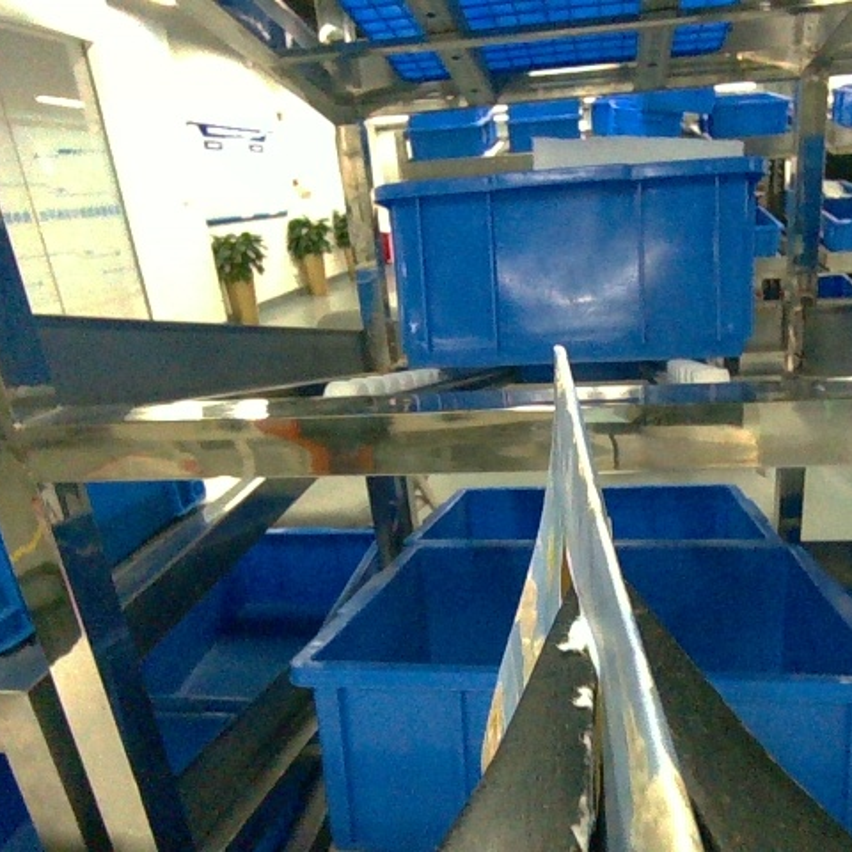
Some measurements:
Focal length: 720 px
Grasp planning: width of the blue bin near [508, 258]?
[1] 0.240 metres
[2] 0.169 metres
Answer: 2
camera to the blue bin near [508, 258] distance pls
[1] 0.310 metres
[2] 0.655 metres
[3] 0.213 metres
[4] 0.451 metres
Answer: 2
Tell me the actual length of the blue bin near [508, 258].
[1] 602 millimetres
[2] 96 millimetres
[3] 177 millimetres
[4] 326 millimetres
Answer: 4
